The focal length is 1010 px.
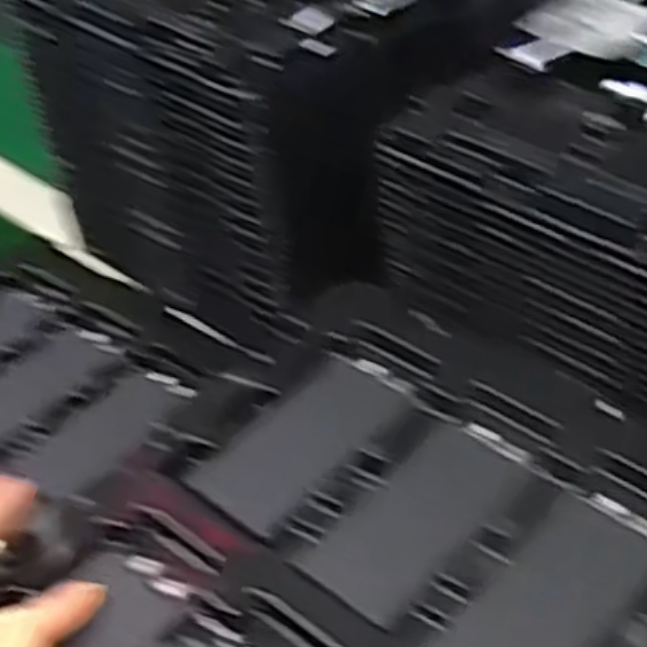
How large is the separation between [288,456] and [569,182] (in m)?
0.153

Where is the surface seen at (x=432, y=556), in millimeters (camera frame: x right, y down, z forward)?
(37, 80, 342)

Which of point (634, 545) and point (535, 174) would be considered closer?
point (634, 545)

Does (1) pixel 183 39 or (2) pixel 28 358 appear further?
(2) pixel 28 358

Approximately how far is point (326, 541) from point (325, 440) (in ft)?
0.147

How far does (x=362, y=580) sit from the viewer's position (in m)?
0.340

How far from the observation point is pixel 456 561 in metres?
0.340

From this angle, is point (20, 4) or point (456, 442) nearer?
point (456, 442)

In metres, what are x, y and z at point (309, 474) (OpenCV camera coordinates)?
(-0.005, 0.056, 0.377)

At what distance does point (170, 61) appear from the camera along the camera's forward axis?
0.516m

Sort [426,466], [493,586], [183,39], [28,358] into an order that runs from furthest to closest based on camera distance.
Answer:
1. [28,358]
2. [183,39]
3. [426,466]
4. [493,586]

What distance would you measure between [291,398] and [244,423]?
21 millimetres

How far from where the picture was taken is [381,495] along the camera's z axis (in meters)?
0.366

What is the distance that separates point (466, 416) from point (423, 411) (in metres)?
0.017

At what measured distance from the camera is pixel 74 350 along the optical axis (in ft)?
1.861

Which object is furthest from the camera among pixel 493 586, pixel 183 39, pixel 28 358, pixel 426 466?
pixel 28 358

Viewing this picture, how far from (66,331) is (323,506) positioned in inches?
10.38

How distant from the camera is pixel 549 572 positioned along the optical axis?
330 millimetres

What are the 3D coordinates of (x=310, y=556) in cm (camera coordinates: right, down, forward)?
(-0.5, 8.2, 35.3)

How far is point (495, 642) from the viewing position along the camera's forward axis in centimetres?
31.5

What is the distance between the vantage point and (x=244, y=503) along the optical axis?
371 mm

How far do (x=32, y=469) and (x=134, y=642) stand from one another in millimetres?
205

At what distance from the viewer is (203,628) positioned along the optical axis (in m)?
0.335
